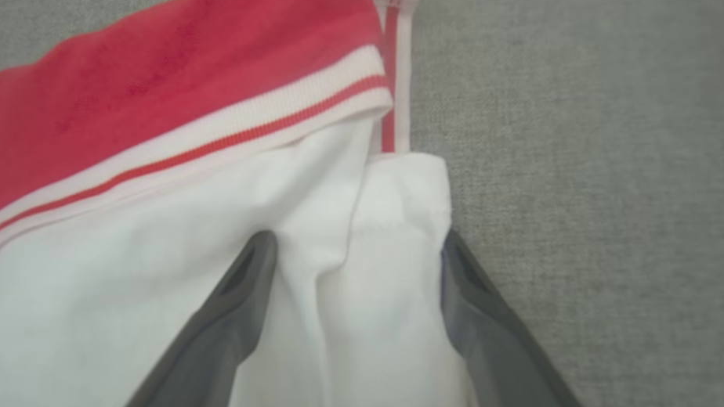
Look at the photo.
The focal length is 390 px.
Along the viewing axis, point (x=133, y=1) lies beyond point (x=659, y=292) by 0.043 m.
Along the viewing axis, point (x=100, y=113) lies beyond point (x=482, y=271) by 0.029 m.
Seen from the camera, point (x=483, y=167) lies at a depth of 0.098 m.
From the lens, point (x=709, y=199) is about 0.090 m away.
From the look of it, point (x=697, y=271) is 0.088 m from the camera.
